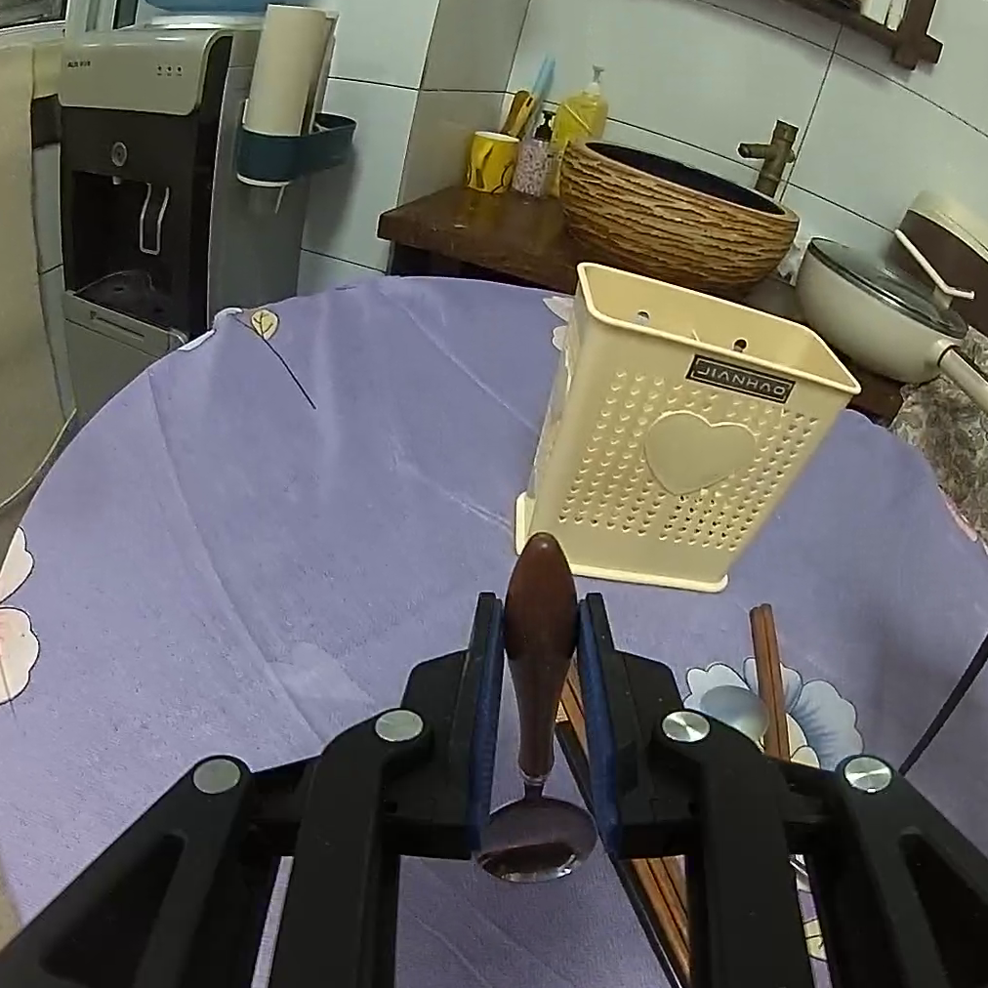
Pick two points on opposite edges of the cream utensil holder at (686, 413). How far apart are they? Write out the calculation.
Actual size: about 16.6 cm
Edges: (652, 583), (725, 301)
Size in the image = sqrt((725 - 652)^2 + (583 - 301)^2) = 291 px
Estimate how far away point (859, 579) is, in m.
0.384
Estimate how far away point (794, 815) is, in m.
0.065
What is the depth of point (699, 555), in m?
0.333
